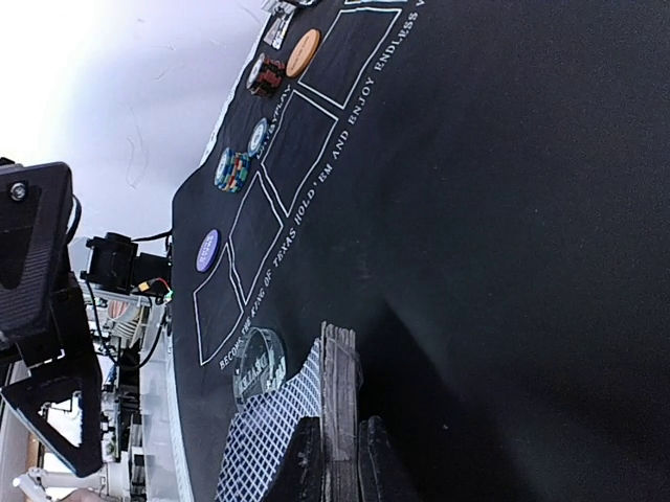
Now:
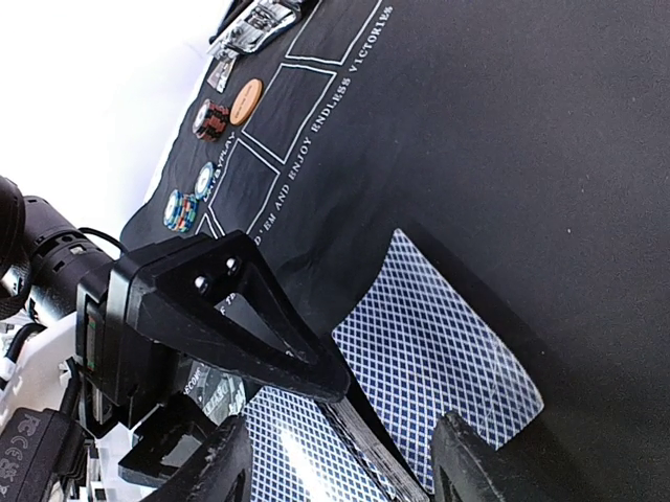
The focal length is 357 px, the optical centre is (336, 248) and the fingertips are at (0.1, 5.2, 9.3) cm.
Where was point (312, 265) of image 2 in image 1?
[373, 218]
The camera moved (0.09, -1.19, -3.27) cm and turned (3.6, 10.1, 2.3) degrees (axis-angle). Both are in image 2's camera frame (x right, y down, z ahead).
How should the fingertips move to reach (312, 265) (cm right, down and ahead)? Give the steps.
Match in image 1: (373, 218)
Lens distortion: small
Corrected for the turn = (373, 218) rotated by (-3.6, -10.1, -2.3) degrees = (309, 240)
Shift in y = 240 − 265 = -25 px
Pixels from centre = 240 − 248 = -8 px
Depth = (focal length × move down − pixels from centre × move ahead) ÷ shift = (357 × (-1.19) − (-8) × (-3.27)) ÷ (-25) = (-424.83 − 26.16) ÷ (-25) = -450.99 ÷ (-25) = 18.0 cm
Right of the camera = (x − centre x) × depth ÷ focal length = (312 − 336) × 18.0 ÷ 357 = -1.2 cm
Down from the camera = (y − centre y) × depth ÷ focal length = (265 − 248) × 18.0 ÷ 357 = 0.9 cm
From the fingertips = (right, down, depth) − fingertips = (-1.2, 0.9, 18.0) − (0.1, 5.2, 9.3) = (-1.3, -4.3, 8.7) cm
Between the fingers? no
